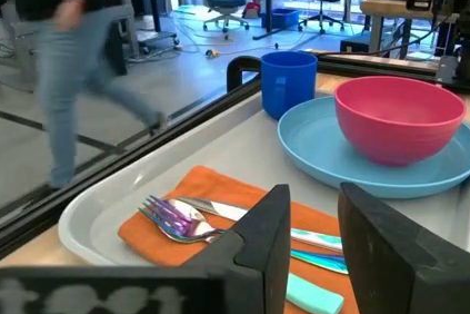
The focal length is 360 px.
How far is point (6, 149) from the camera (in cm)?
233.5
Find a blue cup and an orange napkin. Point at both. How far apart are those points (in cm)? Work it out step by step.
Blue cup: at (298, 77), depth: about 51.9 cm
Orange napkin: at (207, 184), depth: about 38.2 cm
Difference across the image: about 17.0 cm
Depth difference = 51.9 - 38.2 = 13.7 cm
Straight-line distance = sqrt(difference across the image^2 + depth difference^2) = sqrt(17.0^2 + 13.7^2) = 21.8 cm
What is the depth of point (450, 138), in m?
0.39
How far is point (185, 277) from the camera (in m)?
0.04
